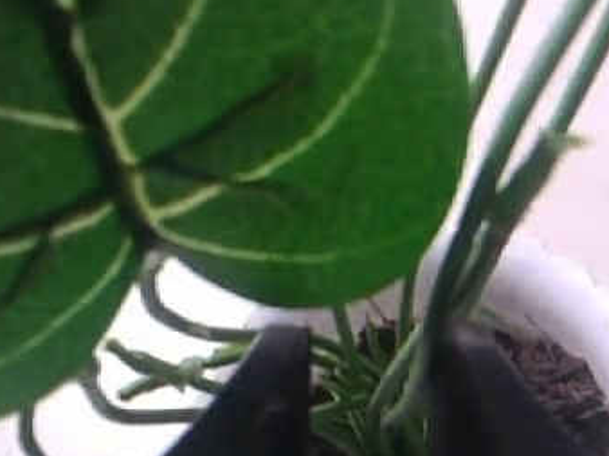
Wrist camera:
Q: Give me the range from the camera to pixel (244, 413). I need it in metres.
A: around 0.093m
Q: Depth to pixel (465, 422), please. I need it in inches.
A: around 3.7in
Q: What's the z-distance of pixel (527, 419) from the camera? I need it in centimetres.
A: around 9.1cm
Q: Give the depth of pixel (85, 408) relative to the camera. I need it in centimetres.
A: around 36.8cm
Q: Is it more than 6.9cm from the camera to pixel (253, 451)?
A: yes
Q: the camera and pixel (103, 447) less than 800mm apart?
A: yes
